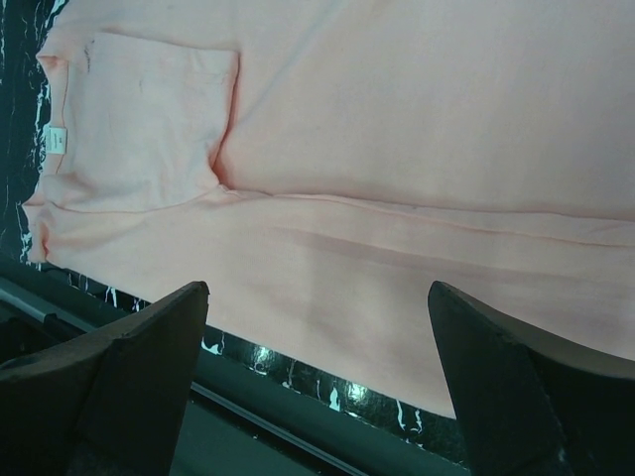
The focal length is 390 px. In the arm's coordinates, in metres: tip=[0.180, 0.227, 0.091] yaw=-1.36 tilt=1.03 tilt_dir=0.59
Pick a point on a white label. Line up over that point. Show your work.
White label: at (57, 141)
Going straight down, the gripper lands at: (390, 283)
Offset right in the image: about -0.338 m
Offset up in the image: about 0.132 m
Image right, in the arm's axes = (cos(yaw), sin(yaw)) = (cos(-1.36), sin(-1.36)) = (0.209, -0.978)
Image up, in the arm's axes = (-sin(yaw), cos(yaw)) = (0.978, 0.209)
Move = offset right * image right + offset up * image up = -0.338 * (0.209, -0.978) + 0.132 * (0.978, 0.209) = (0.058, 0.358) m
New position = tip + move = (0.180, 0.227) + (0.058, 0.358) = (0.238, 0.585) m
Distance to move = sqrt(0.058^2 + 0.358^2) = 0.363 m
Lined up to begin with (within 0.02 m)? 0.363 >= 0.02, so no
